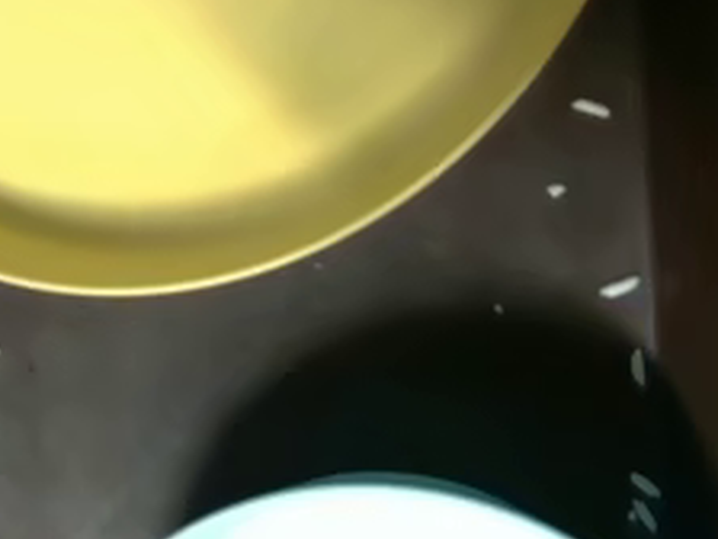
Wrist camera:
How far does the spot at [456, 91] lie from the point of view of this shot? Use metres. about 0.199 m
Depth estimate for the spot at [363, 486], please. Use metres. about 0.175 m
What distance separates the spot at [338, 280] from the camera? Use metres. about 0.210 m
Range to the spot at [24, 68]? Use metres. about 0.209 m
The spot at [687, 402] is how far from the spot at [338, 280]? Use metres. about 0.067 m
depth from camera for the spot at [687, 402]
Use metres. about 0.207 m
